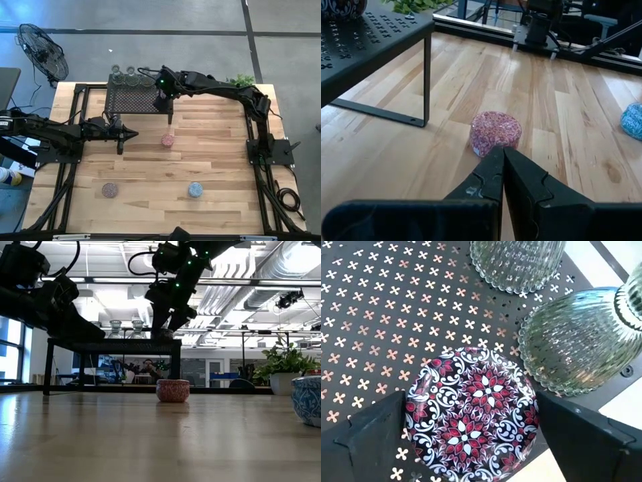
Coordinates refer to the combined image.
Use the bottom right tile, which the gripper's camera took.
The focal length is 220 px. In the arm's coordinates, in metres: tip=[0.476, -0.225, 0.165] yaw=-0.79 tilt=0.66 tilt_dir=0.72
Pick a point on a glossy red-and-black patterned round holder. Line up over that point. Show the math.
Glossy red-and-black patterned round holder: pixel (469, 408)
Spot straight below the gripper: (475, 400)
Gap right in the image ≈ -0.004 m
Gap up in the image ≈ -0.006 m
Image right, in the arm's axes = (cos(yaw), sin(yaw)) = (cos(-0.79), sin(-0.79)) = (0.704, -0.710)
Image up, in the arm's axes = (-sin(yaw), cos(yaw)) = (0.710, 0.704)
Move = gap right × image right + gap up × image up = -0.004 × (0.704, -0.710) + (-0.006) × (0.710, 0.704) = (-0.007, -0.001) m
Target = tip + move = (0.476, -0.225) + (-0.007, -0.001) = (0.469, -0.226) m
Length of the move = √((-0.007)² + (-0.001)²) = 0.007 m
Lined up before moving (within 0.02 m)? 0.007 < 0.02, so yes
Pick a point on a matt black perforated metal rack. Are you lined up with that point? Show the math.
Matt black perforated metal rack: pixel (336, 320)
Spot straight below the gripper: (475, 400)
Gap right in the image ≈ -0.084 m
Gap up in the image ≈ 0.051 m
Image right, in the arm's axes = (cos(yaw), sin(yaw)) = (cos(-0.79), sin(-0.79)) = (0.704, -0.710)
Image up, in the arm's axes = (-sin(yaw), cos(yaw)) = (0.710, 0.704)
Move = gap right × image right + gap up × image up = -0.084 × (0.704, -0.710) + 0.051 × (0.710, 0.704) = (-0.023, 0.096) m
Target = tip + move = (0.476, -0.225) + (-0.023, 0.096) = (0.453, -0.129) m
Length of the move = √((-0.023)² + 0.096²) = 0.099 m
Lined up (within 0.02 m)? 0.099 ≥ 0.02, so no
